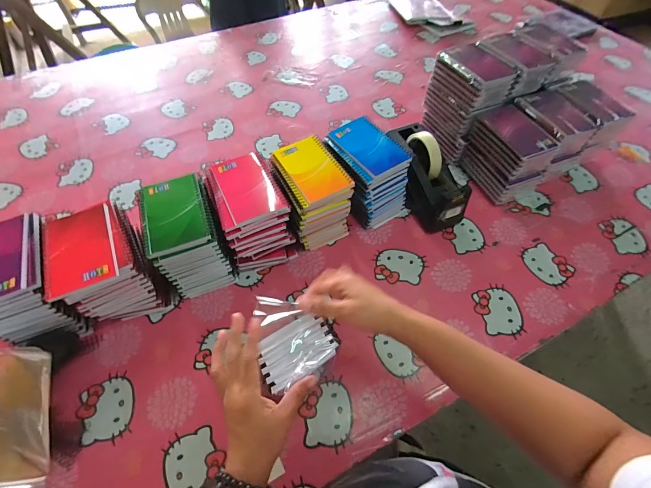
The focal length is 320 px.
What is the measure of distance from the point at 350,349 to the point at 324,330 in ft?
0.435

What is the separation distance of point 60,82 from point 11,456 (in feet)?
3.025

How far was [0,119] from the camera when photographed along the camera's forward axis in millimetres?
782

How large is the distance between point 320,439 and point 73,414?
340mm

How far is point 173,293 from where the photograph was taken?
0.524 m

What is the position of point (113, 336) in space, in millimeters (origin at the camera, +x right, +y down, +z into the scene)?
(-335, 146, 501)

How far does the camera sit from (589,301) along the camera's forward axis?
0.538m

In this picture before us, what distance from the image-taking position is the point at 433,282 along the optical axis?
1.806ft

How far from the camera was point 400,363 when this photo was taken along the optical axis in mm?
480

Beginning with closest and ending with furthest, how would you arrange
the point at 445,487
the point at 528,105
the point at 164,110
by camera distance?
the point at 445,487, the point at 528,105, the point at 164,110

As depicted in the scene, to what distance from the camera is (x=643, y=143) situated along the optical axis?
787 millimetres

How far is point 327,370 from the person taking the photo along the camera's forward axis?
473mm

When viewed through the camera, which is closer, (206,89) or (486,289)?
(486,289)

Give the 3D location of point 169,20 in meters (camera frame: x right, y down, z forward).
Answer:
(-1.026, -1.466, 2.086)

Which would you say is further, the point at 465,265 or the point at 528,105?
the point at 528,105

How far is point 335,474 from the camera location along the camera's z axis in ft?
1.333

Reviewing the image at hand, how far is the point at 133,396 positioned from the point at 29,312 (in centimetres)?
17.8

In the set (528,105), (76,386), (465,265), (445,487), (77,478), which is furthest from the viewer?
(528,105)

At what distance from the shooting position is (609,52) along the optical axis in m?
0.971

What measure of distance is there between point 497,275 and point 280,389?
42.1 centimetres

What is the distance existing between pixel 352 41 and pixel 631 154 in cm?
80.3

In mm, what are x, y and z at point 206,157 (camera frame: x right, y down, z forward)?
(-268, -195, 719)
